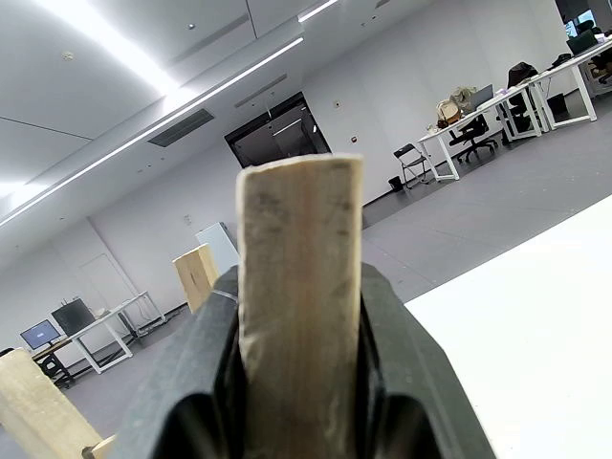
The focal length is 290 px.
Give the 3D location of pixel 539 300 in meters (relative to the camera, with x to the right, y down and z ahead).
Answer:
(0.269, 0.062, 0.331)

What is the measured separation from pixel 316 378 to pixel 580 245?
19.15 inches

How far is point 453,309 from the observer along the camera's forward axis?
39.8 centimetres

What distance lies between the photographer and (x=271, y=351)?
0.192 feet

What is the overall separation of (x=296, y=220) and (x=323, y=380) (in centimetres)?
3.3

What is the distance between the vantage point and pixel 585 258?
0.353 metres

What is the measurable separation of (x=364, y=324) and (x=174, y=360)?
0.038 m

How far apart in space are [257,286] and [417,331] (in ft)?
0.110

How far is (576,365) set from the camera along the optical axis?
24.3 centimetres

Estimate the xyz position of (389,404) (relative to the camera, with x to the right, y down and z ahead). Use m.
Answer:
(0.015, 0.027, 0.050)

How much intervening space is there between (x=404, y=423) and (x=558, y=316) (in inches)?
13.82

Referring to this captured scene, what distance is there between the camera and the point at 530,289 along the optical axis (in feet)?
1.170

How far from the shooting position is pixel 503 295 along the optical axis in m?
0.371

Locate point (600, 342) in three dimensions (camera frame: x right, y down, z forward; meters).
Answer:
(0.258, 0.084, 0.249)

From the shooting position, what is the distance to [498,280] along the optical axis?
1.325ft

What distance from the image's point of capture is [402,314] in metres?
0.062

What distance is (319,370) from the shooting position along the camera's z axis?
0.192 feet
